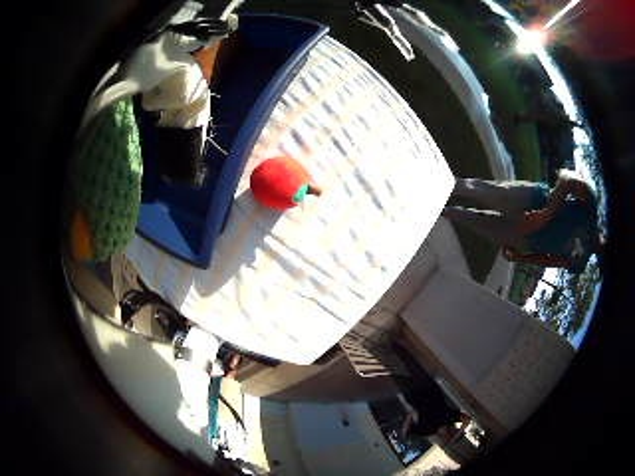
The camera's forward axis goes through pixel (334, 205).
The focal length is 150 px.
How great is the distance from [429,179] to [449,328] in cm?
162.2

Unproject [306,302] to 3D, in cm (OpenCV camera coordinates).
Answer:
(-5.4, 17.6, 29.4)

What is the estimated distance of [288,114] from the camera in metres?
0.218

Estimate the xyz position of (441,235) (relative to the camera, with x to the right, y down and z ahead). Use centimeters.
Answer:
(124.1, 16.8, 144.9)

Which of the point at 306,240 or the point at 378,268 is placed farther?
the point at 378,268

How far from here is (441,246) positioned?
4.881 ft

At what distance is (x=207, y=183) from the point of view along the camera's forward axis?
200 mm

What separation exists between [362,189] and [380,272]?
7.77 inches

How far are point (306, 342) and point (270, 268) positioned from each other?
239 mm

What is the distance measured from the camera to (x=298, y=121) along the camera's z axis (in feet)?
0.740

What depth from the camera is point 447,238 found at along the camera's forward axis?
1.497 m

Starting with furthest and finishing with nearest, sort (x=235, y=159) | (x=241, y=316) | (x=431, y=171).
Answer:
(x=431, y=171) → (x=241, y=316) → (x=235, y=159)

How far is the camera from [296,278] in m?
0.278

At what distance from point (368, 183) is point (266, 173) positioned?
0.187 meters

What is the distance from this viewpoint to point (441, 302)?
125.0 centimetres

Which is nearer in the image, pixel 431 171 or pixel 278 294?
pixel 278 294

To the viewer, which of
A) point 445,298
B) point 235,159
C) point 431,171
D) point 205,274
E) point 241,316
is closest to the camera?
point 235,159

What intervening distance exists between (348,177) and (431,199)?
0.238 metres

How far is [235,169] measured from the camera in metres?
0.137

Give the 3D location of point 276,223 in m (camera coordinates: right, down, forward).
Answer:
(-0.095, 0.005, 0.249)

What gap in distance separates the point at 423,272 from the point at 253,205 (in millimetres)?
1815

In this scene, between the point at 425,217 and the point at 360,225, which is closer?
the point at 360,225

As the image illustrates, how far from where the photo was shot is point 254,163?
0.220 meters
